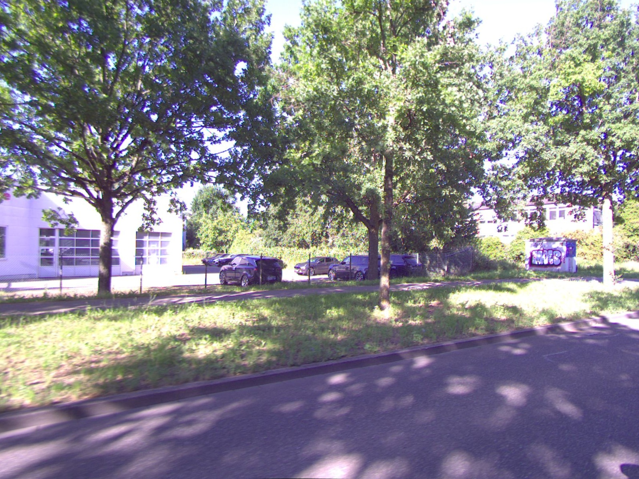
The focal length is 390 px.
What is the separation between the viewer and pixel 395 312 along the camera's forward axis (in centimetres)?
893

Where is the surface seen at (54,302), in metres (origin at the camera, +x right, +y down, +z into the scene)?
(-6.55, 1.50, 9.44)

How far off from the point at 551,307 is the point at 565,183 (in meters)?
12.7

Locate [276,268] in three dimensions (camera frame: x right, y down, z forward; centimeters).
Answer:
(-228, 147, 2034)

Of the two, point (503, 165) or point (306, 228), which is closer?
point (503, 165)

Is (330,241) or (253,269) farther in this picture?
(330,241)

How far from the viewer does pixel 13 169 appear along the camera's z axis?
40.9 ft

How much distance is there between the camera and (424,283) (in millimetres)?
15840

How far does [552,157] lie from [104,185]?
15.2 metres

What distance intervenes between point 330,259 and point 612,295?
1286cm

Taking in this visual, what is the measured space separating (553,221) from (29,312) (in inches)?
2237

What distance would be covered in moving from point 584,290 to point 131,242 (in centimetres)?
2943

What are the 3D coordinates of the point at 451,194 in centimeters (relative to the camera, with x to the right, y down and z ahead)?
(329, -108, 1002)

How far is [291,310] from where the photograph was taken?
8899mm

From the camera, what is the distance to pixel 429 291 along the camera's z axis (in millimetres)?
12238

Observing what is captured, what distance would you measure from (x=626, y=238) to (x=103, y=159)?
48.6 m

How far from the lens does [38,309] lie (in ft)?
27.7

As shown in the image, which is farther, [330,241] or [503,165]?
[330,241]

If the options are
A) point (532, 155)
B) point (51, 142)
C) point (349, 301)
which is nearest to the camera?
point (349, 301)

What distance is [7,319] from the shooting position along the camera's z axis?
697cm

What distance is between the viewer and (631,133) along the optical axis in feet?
41.9

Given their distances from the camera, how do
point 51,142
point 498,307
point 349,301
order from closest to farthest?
point 498,307 < point 349,301 < point 51,142

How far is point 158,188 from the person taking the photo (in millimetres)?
14198
